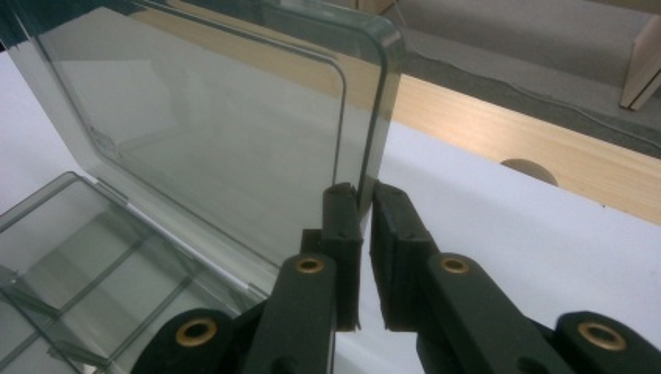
the spot at pixel (16, 103) range from camera (m) ... 0.322
measured distance the spot at pixel (19, 145) to the spot at pixel (145, 237) (m) ... 0.169
the spot at pixel (19, 145) distance from viewpoint (m) ... 0.288
d(the spot at pixel (571, 189), the spot at pixel (568, 293)) (m) ... 0.107
distance to the spot at pixel (424, 44) minus distance to the spot at pixel (541, 279) (m) ... 1.349
spatial distance the spot at pixel (424, 44) to the spot at pixel (16, 103) (m) ... 1.544
which farther the spot at pixel (145, 237) vs the spot at pixel (568, 293) ... spot at pixel (145, 237)
viewer distance to the spot at pixel (571, 189) (m) ... 0.268
